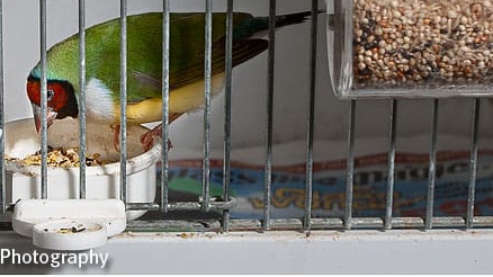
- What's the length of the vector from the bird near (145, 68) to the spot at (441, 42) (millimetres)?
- approx 143 millimetres
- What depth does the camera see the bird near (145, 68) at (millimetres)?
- 720 millimetres from the camera.
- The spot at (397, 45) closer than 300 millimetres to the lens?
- no
